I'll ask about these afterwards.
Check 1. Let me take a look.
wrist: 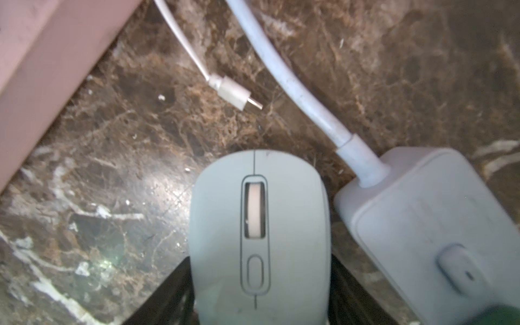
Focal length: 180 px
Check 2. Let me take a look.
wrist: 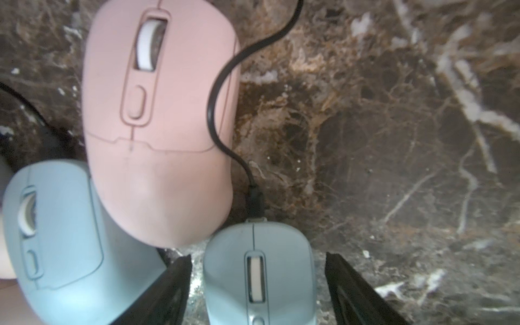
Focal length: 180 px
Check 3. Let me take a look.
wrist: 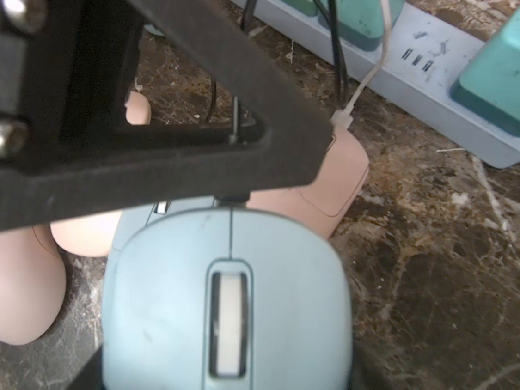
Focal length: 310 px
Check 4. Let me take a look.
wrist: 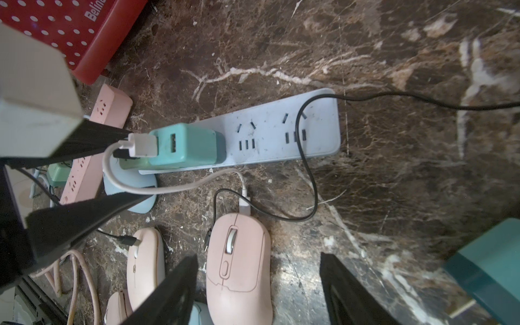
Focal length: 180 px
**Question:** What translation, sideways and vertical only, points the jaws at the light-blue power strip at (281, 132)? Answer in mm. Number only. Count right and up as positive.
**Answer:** (16, 43)

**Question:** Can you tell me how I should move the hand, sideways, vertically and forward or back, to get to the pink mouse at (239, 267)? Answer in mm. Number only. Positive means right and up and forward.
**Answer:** (-17, -51, 34)

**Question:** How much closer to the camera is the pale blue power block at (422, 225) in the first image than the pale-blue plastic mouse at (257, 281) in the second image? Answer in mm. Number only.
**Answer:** 21

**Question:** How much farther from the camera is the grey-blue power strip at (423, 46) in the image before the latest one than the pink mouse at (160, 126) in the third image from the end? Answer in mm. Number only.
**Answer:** 120

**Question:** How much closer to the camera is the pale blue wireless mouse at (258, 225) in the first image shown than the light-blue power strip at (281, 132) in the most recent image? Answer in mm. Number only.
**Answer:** 75

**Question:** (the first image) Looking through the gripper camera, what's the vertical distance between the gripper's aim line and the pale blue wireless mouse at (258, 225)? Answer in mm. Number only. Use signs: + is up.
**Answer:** 38

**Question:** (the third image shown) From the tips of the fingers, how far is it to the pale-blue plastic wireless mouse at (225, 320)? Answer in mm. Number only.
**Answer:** 34

